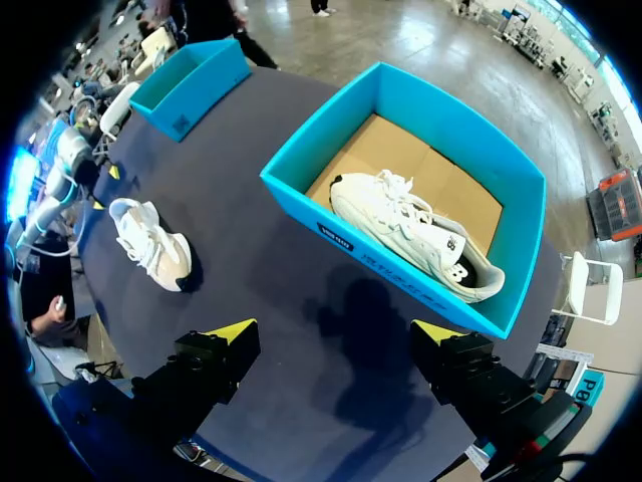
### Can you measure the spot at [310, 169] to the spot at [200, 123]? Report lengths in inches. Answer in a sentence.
Measured in 3D, the distance from the spot at [310, 169] to the spot at [200, 123] is 15.8 inches.

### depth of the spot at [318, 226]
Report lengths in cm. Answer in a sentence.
From the lens, the spot at [318, 226] is about 28.6 centimeters away.

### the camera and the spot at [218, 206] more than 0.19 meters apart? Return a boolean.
True

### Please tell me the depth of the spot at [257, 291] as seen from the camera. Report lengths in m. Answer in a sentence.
From the lens, the spot at [257, 291] is about 0.340 meters away.

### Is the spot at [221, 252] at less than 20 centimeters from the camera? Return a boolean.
False

